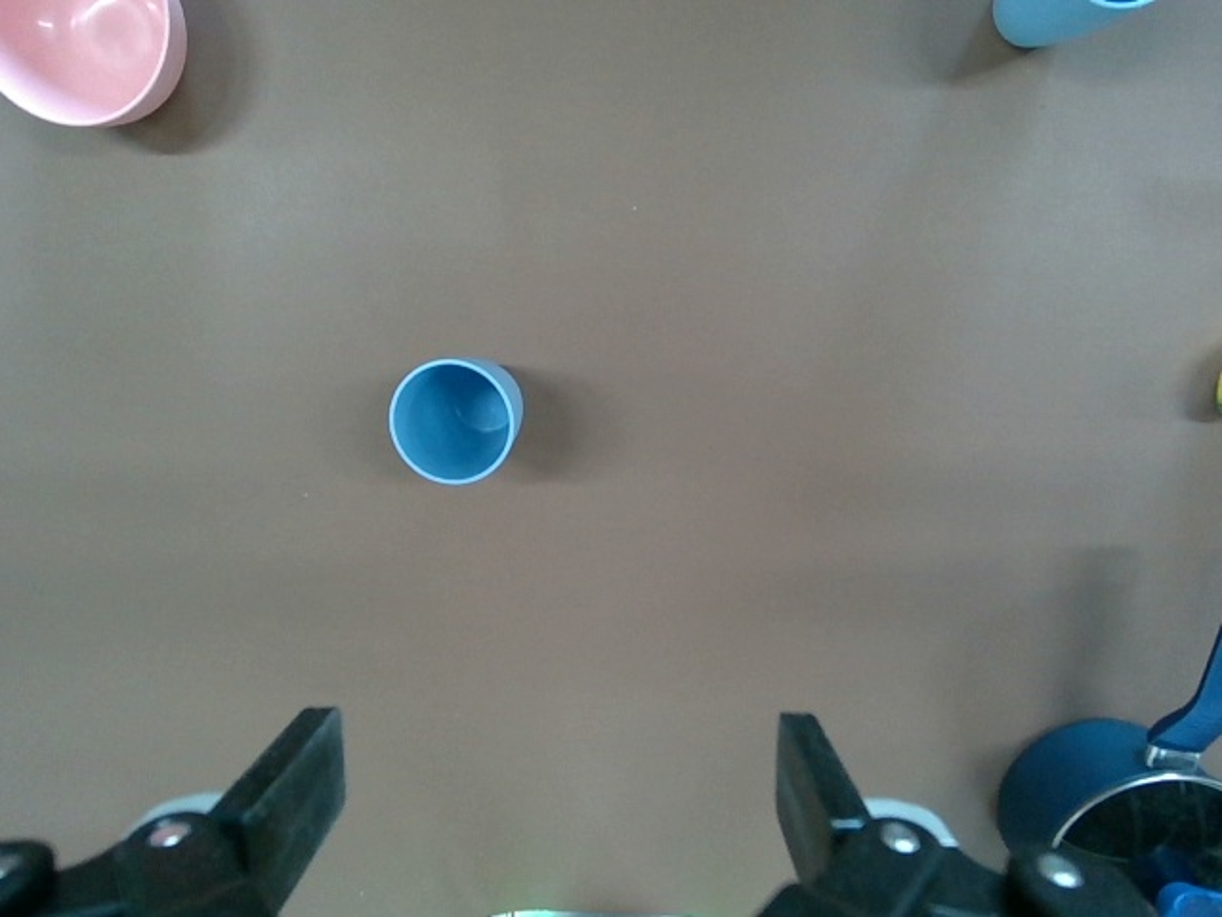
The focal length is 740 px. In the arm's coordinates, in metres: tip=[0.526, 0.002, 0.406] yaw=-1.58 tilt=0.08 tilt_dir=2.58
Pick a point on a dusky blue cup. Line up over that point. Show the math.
Dusky blue cup: at (455, 409)
Going straight down, the gripper lands at: (620, 439)
Offset right in the image ≈ -0.123 m
Offset up in the image ≈ 0.025 m
Image right, in the arm's axes = (cos(yaw), sin(yaw)) = (cos(-1.58), sin(-1.58)) = (-0.009, -1.000)
Image up, in the arm's axes = (-sin(yaw), cos(yaw)) = (1.000, -0.009)
Move = offset right * image right + offset up * image up = -0.123 * (-0.009, -1.000) + 0.025 * (1.000, -0.009) = (0.026, 0.123) m
Goal = tip + move = (0.526, 0.002) + (0.026, 0.123) = (0.552, 0.125) m
Length of the move = sqrt(0.026^2 + 0.123^2) = 0.126 m
Lined up already (within 0.02 m)? 0.126 >= 0.02, so no
